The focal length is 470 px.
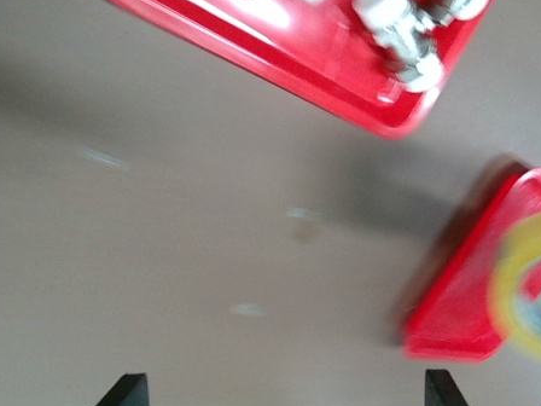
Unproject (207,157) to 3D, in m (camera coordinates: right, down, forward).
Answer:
(-0.056, -0.041, 0.429)

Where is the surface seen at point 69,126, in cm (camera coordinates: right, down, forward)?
(-15.1, -5.8, 37.1)

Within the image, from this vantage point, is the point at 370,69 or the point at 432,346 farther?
the point at 432,346

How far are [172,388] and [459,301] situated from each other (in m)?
0.43

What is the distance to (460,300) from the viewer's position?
27.47 inches

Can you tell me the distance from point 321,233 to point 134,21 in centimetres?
29.2

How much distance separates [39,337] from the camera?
452 millimetres

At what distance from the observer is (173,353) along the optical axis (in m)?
0.53

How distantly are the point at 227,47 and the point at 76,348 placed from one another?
323 mm

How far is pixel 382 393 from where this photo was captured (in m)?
0.77

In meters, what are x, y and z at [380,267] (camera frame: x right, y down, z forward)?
(0.145, 0.085, 0.603)

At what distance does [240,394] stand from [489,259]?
0.41 m

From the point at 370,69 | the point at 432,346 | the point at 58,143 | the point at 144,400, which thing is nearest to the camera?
the point at 144,400

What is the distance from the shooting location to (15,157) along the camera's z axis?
1.204 ft

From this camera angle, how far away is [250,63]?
15.01 inches

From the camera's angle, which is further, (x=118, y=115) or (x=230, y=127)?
(x=230, y=127)

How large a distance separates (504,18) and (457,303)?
417 millimetres

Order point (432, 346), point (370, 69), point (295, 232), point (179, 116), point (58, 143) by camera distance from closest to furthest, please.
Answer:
point (58, 143)
point (179, 116)
point (370, 69)
point (295, 232)
point (432, 346)

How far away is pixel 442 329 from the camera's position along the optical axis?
717 millimetres

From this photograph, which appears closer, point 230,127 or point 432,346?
point 230,127

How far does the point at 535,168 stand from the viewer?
0.63 m

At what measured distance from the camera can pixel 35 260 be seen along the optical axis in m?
0.41

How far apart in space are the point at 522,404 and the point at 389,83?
992 mm
